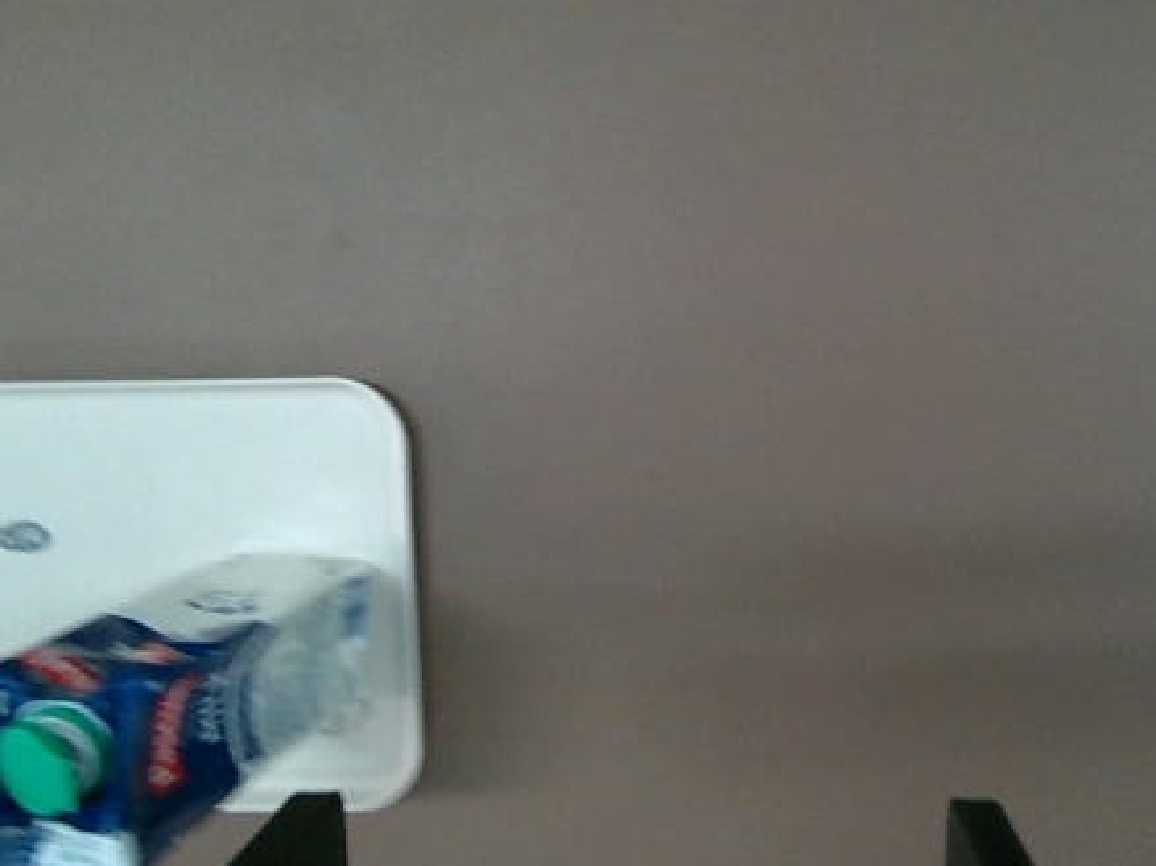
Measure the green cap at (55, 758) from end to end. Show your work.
Physical size: about 3.2 cm
Edges: (16, 719), (89, 792)
Apparent size = sqrt((89 - 16)^2 + (792 - 719)^2) = 103 px
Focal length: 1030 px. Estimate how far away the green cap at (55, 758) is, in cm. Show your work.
Distance from the camera = focal length * physical size / apparent size = 1030 * 3.2 / 103 = 32.0 cm
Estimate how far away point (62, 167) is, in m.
0.500
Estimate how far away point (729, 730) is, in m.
0.523
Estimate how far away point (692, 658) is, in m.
0.520
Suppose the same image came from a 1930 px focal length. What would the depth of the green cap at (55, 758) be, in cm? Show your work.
Distance from the camera = focal length * physical size / apparent size = 1930 * 3.2 / 103 = 60.0 cm
